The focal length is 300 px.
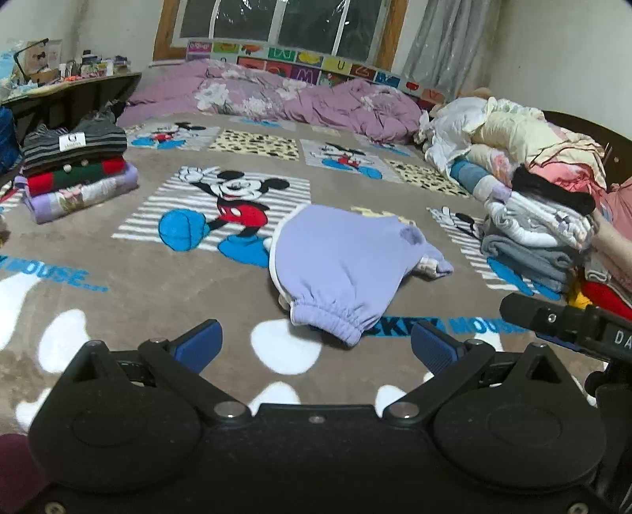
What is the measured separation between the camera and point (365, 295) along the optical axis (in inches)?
11.38

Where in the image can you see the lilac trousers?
(336, 257)

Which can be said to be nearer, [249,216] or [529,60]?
[249,216]

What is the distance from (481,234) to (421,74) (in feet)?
4.826

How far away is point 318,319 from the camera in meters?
0.269

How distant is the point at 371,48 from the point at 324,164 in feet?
4.436

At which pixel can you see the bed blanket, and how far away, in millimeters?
[130,285], 279 millimeters

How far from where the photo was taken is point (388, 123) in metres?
1.360

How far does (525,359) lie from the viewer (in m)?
0.073

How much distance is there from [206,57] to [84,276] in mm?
1684

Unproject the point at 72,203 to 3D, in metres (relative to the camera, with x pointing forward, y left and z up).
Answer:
(0.350, 0.397, 0.084)

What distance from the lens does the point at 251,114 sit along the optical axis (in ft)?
4.229

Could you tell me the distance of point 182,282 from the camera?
30.6 centimetres

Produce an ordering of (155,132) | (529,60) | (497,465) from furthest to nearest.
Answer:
(529,60), (155,132), (497,465)

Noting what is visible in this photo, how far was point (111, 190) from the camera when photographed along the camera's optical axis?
41.4 cm

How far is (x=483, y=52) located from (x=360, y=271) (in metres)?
2.163

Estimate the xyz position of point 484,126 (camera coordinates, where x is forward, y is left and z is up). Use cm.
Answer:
(90.6, -62.9, 48.3)

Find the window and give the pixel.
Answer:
(276, 23)

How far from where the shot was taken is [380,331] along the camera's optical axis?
32.1cm

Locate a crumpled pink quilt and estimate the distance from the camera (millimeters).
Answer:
(284, 99), 1343 millimeters

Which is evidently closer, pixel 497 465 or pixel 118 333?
pixel 497 465
